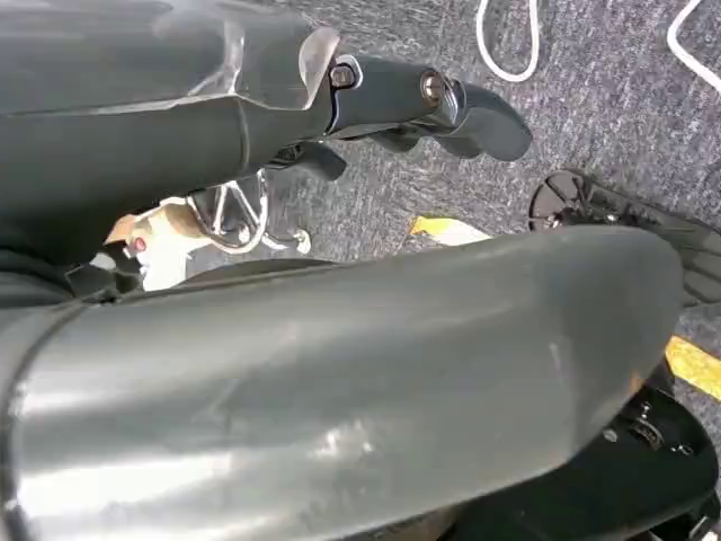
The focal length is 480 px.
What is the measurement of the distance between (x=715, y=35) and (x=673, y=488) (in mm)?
473

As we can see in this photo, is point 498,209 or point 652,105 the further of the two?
point 498,209

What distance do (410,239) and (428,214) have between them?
0.186 feet

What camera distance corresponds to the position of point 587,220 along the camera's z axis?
0.551m

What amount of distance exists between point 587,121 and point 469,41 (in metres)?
0.193

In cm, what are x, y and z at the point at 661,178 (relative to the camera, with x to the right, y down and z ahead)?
(33.6, -10.3, 50.9)

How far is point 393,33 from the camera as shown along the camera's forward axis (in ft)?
2.304

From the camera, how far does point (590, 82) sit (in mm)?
536

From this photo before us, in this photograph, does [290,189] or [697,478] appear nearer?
[697,478]

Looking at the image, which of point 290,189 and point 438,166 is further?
point 290,189

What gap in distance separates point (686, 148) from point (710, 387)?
27.5cm

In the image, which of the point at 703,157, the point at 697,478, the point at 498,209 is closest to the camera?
the point at 697,478

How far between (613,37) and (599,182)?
0.159 metres

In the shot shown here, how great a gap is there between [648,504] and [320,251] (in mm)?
795

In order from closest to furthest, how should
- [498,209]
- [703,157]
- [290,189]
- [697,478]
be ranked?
1. [697,478]
2. [703,157]
3. [498,209]
4. [290,189]

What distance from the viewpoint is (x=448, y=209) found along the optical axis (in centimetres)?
72.0

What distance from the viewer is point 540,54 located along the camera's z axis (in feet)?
1.861

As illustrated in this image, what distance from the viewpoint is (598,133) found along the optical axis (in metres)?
0.545

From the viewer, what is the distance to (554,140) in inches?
22.97

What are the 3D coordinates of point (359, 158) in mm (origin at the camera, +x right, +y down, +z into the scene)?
(0, -187, 810)

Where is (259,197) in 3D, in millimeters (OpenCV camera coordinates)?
(-201, -146, 995)

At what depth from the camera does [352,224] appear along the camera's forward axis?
0.861m

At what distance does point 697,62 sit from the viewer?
413mm
